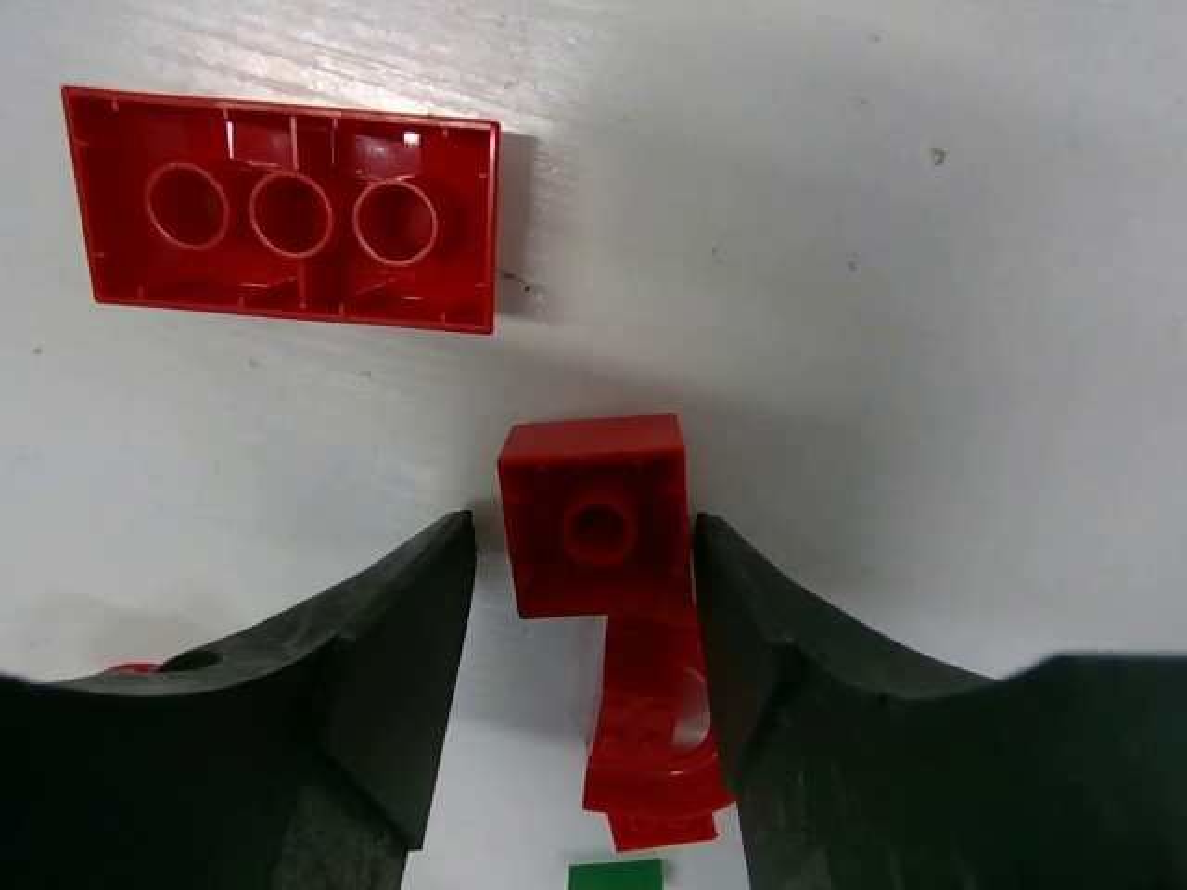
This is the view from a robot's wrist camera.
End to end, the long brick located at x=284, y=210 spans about 2.5in.
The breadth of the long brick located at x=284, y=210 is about 1.2in.
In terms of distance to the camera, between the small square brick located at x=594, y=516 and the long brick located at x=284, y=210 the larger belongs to the small square brick.
